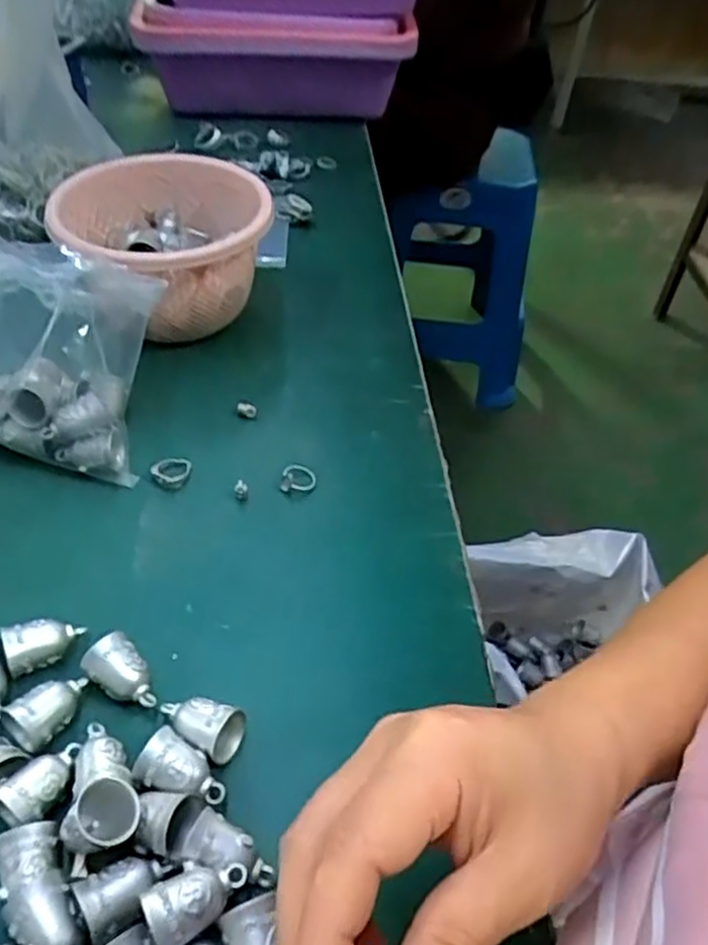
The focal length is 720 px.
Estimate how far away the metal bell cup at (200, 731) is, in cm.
32.0
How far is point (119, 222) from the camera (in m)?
0.48
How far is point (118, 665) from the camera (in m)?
0.33
